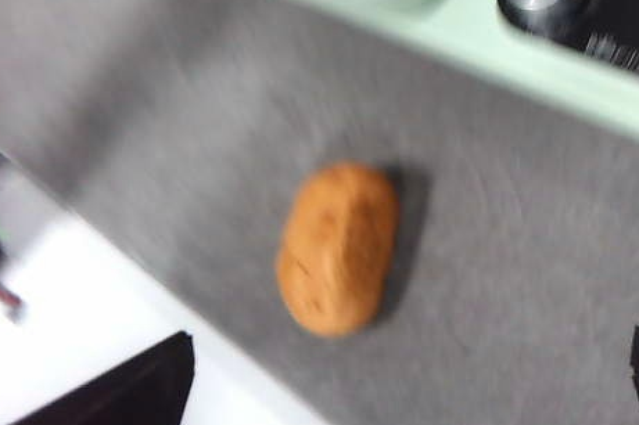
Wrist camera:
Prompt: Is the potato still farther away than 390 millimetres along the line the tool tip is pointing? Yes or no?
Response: No

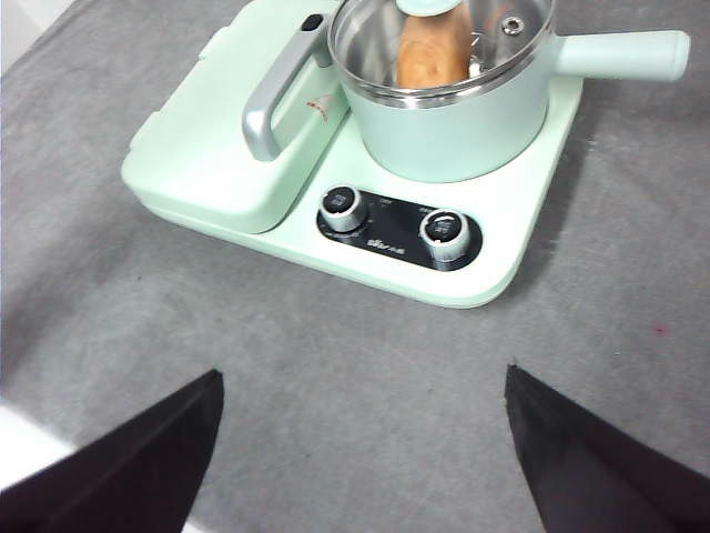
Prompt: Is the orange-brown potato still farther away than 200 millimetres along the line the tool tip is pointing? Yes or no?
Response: Yes

